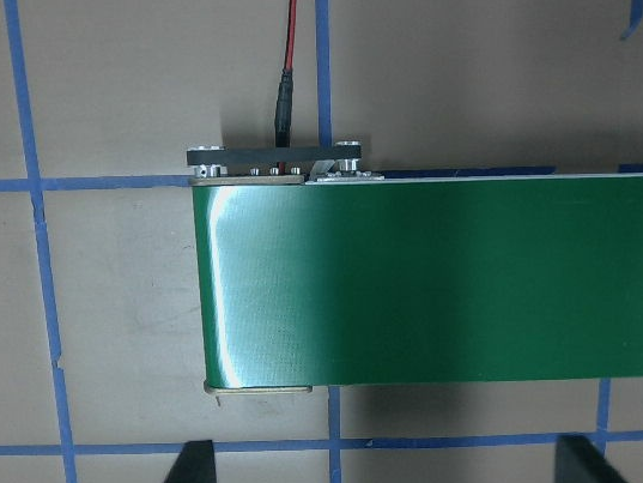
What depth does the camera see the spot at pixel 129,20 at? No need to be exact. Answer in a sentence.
The camera sees the spot at pixel 129,20 at a depth of 17 inches.
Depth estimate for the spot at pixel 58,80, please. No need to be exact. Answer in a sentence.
The z-distance from the camera to the spot at pixel 58,80 is 17 inches.
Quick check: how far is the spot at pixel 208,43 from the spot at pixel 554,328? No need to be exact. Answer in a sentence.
The 3D distance between the spot at pixel 208,43 and the spot at pixel 554,328 comes to 13 inches.
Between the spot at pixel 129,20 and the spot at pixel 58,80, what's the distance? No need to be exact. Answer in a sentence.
Going straight from the spot at pixel 129,20 to the spot at pixel 58,80 covers 3 inches.
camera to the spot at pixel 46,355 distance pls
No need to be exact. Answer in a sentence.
The spot at pixel 46,355 has a depth from the camera of 19 inches.
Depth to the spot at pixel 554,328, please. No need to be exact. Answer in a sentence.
Along the camera's viewing axis, the spot at pixel 554,328 is 16 inches out.
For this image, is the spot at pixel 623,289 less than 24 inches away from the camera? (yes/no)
yes
